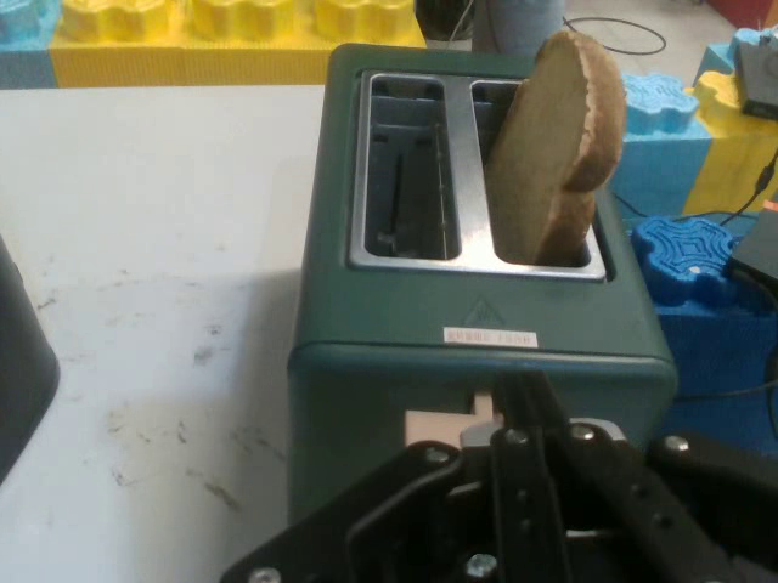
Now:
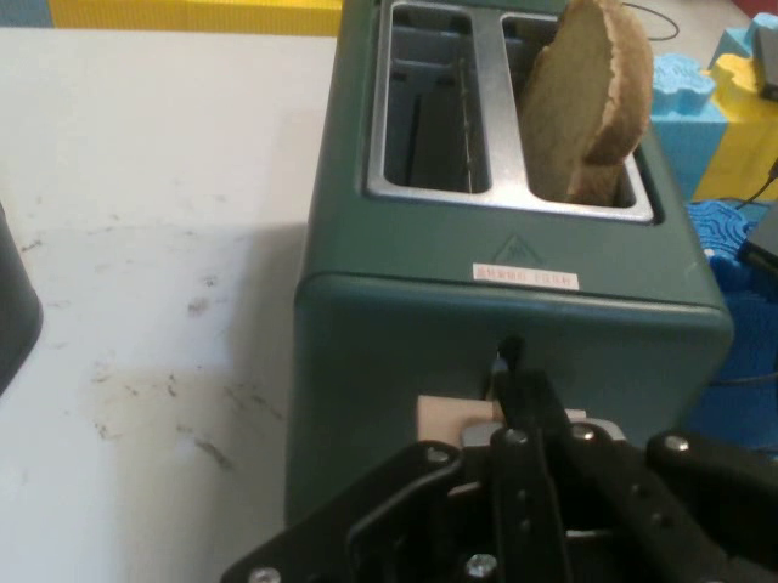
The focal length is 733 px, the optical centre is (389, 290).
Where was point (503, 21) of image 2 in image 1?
[473, 87]
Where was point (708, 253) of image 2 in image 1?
[693, 271]
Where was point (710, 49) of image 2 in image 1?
[695, 65]
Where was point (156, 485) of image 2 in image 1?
[170, 527]
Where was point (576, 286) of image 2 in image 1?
[535, 343]
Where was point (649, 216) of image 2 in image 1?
[602, 274]
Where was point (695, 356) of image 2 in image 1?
[645, 401]
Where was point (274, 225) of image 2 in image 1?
[272, 272]
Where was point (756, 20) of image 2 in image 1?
[738, 35]
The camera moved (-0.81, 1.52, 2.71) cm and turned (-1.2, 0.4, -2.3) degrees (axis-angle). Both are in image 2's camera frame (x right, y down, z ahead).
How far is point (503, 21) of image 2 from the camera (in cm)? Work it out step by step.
Match in image 1: (473, 87)
Lens distortion: small
Without the rotation = (473, 87) rotated by (1.2, -0.4, 2.3) degrees = (477, 74)
Parallax in y = 74 − 21 = 53 px
Pixels from centre = 74 − 290 = -216 px
Depth = (focal length × move down − pixels from centre × move ahead) ÷ parallax = (733 × 1.52 − (-216) × 2.71) ÷ 53 = (1114.16 − (-585.36)) ÷ 53 = 1699.52 ÷ 53 = 32.1 cm
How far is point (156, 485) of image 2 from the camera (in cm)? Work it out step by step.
Match in image 1: (170, 527)
Lens distortion: small
Without the rotation = (170, 527) rotated by (1.2, -0.4, 2.3) degrees = (157, 502)
Parallax in y = 502 − 485 = 17 px
Pixels from centre = 502 − 290 = 212 px
Depth = (focal length × move down − pixels from centre × move ahead) ÷ parallax = (733 × 1.52 − 212 × 2.71) ÷ 17 = (1114.16 − 574.52) ÷ 17 = 539.64 ÷ 17 = 31.7 cm
